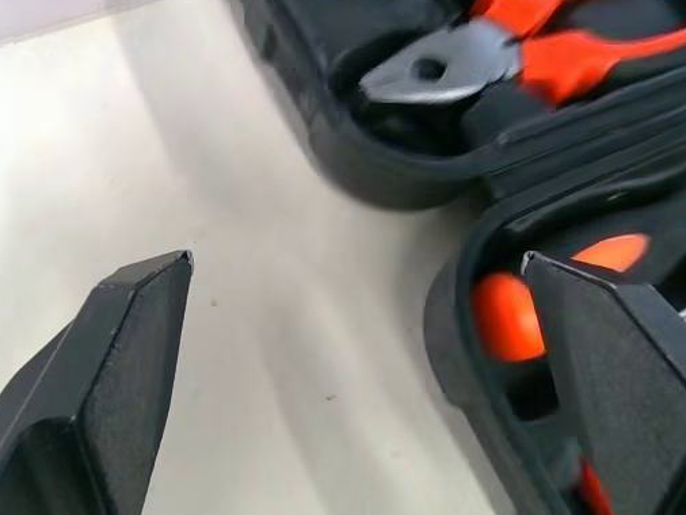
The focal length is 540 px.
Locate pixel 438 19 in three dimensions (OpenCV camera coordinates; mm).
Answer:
(27, -67, 148)

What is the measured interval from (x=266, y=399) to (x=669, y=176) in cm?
12.0

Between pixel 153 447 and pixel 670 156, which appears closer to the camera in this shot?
pixel 153 447

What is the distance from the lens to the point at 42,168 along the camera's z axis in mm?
132

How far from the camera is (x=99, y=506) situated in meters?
0.066

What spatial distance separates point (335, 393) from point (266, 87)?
0.292 feet

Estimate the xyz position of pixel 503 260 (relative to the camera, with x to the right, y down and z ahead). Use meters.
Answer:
(0.038, 0.001, 0.129)

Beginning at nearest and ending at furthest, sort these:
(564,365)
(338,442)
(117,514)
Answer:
(117,514) < (564,365) < (338,442)

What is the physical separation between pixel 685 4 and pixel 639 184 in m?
0.084

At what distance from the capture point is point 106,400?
6.4cm

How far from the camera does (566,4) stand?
0.531 feet

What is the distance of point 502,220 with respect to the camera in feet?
0.397

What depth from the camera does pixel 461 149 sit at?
13.9 centimetres

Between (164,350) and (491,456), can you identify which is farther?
(491,456)

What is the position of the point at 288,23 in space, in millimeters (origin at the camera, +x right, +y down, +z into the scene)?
(-14, -59, 132)

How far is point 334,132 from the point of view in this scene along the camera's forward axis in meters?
0.124

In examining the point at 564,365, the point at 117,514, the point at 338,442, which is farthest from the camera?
the point at 338,442

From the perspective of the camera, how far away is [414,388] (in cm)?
13.3

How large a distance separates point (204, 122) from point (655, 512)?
0.428ft

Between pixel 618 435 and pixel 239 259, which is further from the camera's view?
pixel 239 259

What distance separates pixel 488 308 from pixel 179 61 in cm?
11.0

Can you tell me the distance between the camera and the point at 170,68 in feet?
0.492

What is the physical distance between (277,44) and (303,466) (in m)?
0.106
